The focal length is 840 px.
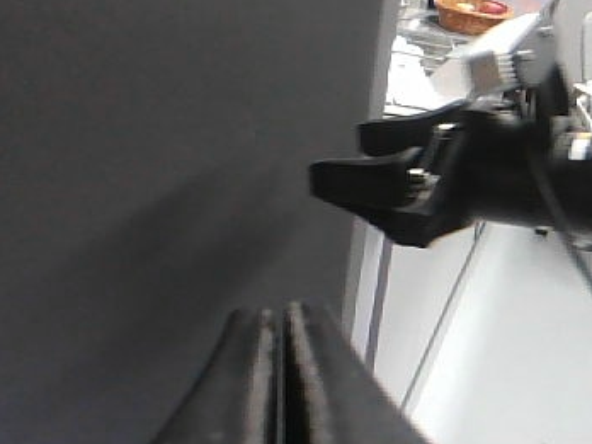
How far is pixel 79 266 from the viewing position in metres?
0.46

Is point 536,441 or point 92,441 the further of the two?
point 536,441

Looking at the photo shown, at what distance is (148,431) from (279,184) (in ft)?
0.70

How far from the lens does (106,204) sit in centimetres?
47.0

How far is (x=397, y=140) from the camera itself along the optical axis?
55.9 cm

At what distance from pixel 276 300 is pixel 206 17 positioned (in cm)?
28.0

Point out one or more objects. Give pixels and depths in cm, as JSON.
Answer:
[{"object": "door", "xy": [126, 84], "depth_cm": 45.6}]

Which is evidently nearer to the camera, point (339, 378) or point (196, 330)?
point (339, 378)

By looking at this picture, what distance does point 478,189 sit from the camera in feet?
1.57

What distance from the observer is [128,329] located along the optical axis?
1.731 feet

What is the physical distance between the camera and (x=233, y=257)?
0.63 metres

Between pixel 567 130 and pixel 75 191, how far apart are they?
26.8 centimetres

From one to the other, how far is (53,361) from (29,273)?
0.216 ft

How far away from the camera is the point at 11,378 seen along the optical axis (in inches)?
17.18

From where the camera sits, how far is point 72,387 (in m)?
0.49

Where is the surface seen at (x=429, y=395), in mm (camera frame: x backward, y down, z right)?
(-2190, 437, 335)

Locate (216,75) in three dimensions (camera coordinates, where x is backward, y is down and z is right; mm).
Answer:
(-537, -94, -52)
